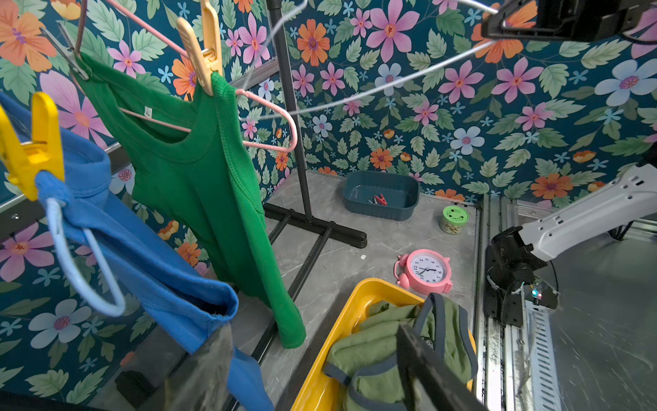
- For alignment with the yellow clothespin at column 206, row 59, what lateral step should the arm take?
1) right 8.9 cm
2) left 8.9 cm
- 2) left 8.9 cm
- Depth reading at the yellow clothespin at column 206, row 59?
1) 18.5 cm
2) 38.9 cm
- 1) 18.5 cm
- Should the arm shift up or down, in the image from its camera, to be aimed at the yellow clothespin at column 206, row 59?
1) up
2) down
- 1) up
